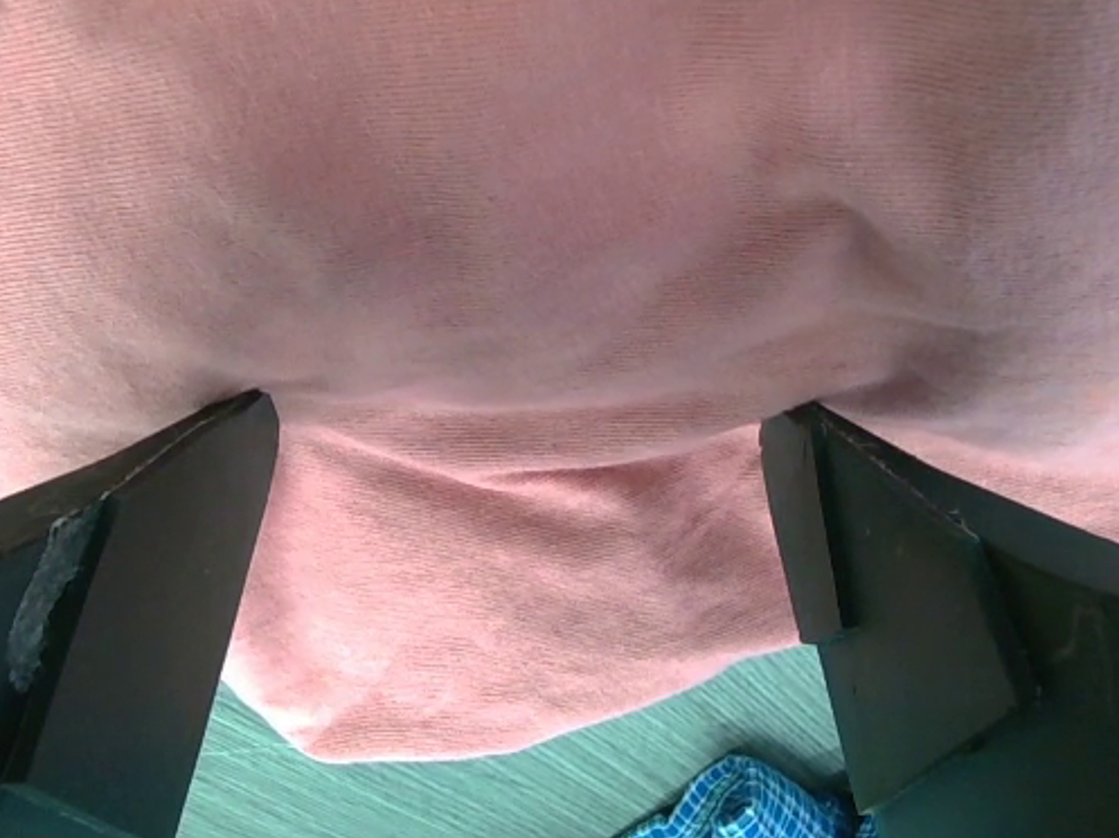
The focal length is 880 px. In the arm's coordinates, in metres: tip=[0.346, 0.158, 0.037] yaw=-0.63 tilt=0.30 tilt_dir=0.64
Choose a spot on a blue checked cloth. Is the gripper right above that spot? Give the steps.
Blue checked cloth: at (741, 805)
Going straight down, the gripper lands at: (516, 416)
Gap right in the image: about 0.064 m
Gap up in the image: about -0.152 m
Image right, in the arm's axes = (cos(yaw), sin(yaw)) = (cos(-0.63), sin(-0.63)) = (0.808, -0.589)
Image up, in the arm's axes = (-sin(yaw), cos(yaw)) = (0.589, 0.808)
Move = gap right * image right + gap up * image up = 0.064 * (0.808, -0.589) + (-0.152) * (0.589, 0.808) = (-0.038, -0.161) m
New position = tip + move = (0.346, 0.158) + (-0.038, -0.161) = (0.308, -0.003) m
Length of the move = sqrt((-0.038)^2 + (-0.161)^2) = 0.165 m
Lined up (within 0.02 m)? 0.165 >= 0.02, so no
